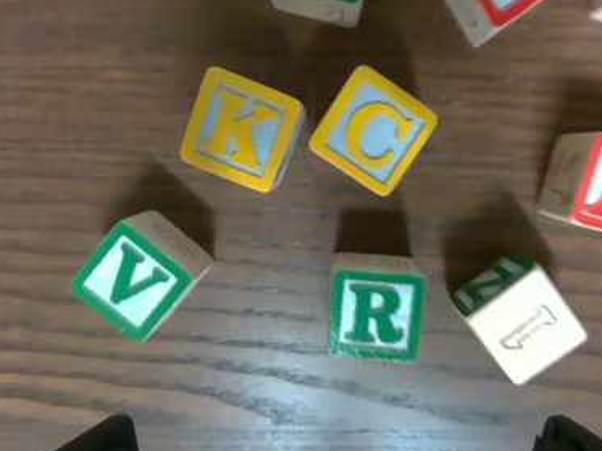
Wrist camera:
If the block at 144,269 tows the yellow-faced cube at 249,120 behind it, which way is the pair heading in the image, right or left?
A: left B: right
A
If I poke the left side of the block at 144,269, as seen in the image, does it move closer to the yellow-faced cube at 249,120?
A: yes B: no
A
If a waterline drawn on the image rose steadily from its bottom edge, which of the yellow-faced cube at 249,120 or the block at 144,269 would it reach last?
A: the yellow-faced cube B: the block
A
